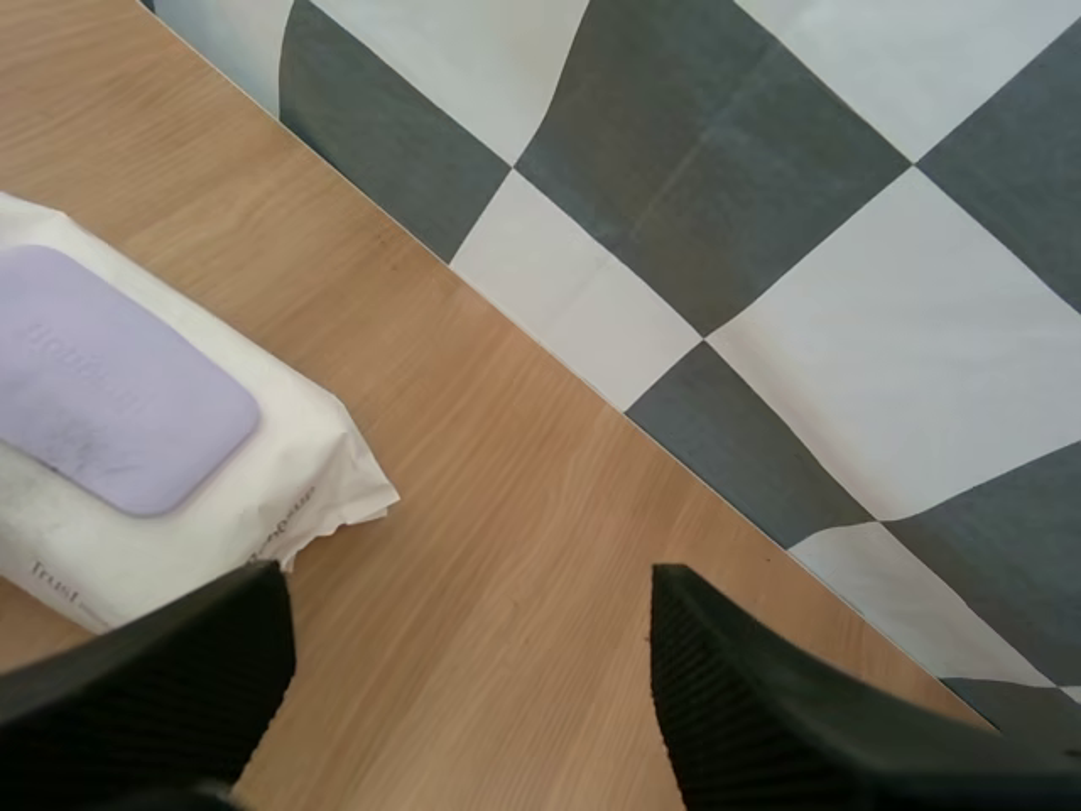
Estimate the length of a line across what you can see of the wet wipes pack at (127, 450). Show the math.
True size: about 12.1 cm
Endpoints: (32, 593), (216, 319)
Size in pixels = sqrt((216 - 32)^2 + (593 - 319)^2) = 330 px
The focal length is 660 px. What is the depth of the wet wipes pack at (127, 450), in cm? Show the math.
Depth = focal length * true size / size in pixels = 660 * 12.1 / 330 = 24.2 cm
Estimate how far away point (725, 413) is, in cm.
42.0
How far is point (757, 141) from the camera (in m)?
0.300
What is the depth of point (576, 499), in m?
0.408
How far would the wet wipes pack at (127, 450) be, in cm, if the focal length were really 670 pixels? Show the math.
Depth = focal length * true size / size in pixels = 670 * 12.1 / 330 = 24.6 cm
